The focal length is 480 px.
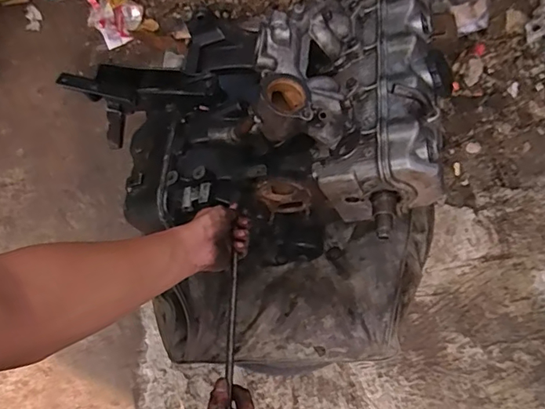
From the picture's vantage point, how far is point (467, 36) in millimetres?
1627

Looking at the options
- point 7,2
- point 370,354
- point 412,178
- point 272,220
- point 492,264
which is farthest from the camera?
point 7,2

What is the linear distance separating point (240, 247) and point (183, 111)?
0.830 feet

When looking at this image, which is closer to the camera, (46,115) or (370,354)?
(370,354)

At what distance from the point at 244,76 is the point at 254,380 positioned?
839 millimetres

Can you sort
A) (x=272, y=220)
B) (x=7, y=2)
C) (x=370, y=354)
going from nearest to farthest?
(x=272, y=220) → (x=370, y=354) → (x=7, y=2)

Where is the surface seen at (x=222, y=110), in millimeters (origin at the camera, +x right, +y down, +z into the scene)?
(-79, -146, 757)

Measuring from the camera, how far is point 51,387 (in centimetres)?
122.9

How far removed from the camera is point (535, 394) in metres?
1.290

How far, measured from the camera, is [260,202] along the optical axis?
71.1 cm

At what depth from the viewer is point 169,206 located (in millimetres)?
705

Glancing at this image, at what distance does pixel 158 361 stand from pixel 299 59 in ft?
3.120

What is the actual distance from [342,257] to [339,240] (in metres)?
0.033

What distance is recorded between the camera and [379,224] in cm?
63.4

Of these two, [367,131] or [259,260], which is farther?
[259,260]

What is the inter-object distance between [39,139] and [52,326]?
1331 mm

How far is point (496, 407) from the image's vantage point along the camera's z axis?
1272 millimetres

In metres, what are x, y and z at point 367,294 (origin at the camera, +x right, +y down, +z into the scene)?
(0.160, 0.154, 0.809)

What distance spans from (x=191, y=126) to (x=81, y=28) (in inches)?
45.95

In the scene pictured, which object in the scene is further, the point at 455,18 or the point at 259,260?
the point at 455,18

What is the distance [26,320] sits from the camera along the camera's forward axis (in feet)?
1.196

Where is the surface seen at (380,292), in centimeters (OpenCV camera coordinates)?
(18.3, 15.0, 80.9)

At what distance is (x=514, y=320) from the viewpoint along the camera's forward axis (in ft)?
4.517
